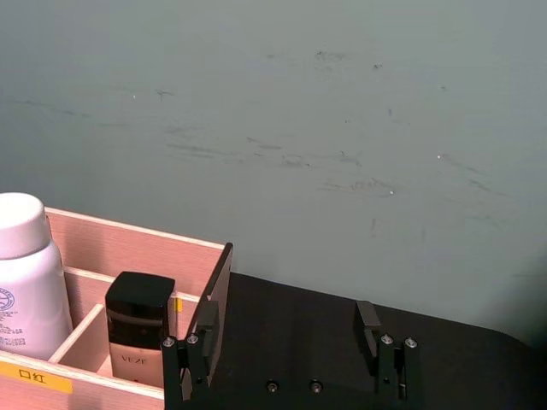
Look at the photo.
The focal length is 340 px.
Q1. Tell me the distance between point x=268, y=364 and point x=337, y=307.
A: 6.4 centimeters
B: 12.6 centimeters
C: 25.1 centimeters
A1. B

Q2. Distance of point x=232, y=362 relative to the black-capped bottle near x=138, y=328?
A: 15.9 centimeters
B: 6.8 centimeters
C: 4.4 centimeters
D: 10.4 centimeters
A2. A

Q3. Is the black-capped bottle near x=138, y=328 set back farther from the camera than point x=277, y=79?
A: No
B: Yes
A3. A

Q4. depth from camera for point x=32, y=167
A: 101.7 centimeters
B: 44.8 centimeters
C: 67.5 centimeters
A4. B

Q5. What's the distance to point x=497, y=89 from the camera position?
A: 70.6 centimeters
B: 32.9 centimeters
A5. B

